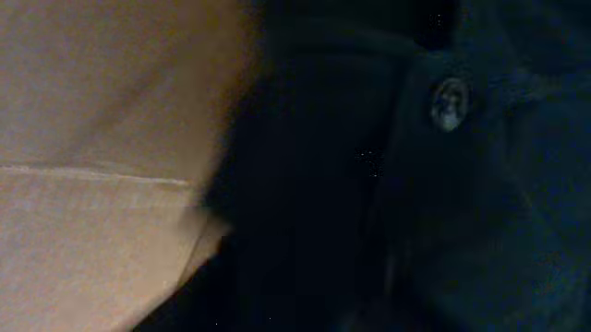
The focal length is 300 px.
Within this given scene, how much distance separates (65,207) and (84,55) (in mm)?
89

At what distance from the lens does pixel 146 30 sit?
16.4cm

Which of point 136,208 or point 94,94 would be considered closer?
point 94,94

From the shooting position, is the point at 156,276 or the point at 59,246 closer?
the point at 59,246

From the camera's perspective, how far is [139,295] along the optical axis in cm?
25.5

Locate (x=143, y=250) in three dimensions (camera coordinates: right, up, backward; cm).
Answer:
(-12.1, -6.6, -23.5)

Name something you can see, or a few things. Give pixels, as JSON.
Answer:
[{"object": "small round button", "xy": [449, 101]}]

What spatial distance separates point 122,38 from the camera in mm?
157

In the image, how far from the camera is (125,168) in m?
0.190

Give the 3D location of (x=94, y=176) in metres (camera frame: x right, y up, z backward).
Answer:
(-0.122, -0.006, -0.179)

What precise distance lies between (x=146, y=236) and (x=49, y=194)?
0.078 meters

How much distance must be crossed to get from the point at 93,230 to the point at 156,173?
0.053 m

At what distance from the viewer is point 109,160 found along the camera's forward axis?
0.593 feet

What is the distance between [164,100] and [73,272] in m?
0.131

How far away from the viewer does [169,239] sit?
0.824 feet

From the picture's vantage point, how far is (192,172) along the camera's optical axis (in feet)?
0.771

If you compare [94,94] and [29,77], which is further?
[94,94]

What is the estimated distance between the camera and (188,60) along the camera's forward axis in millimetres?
188
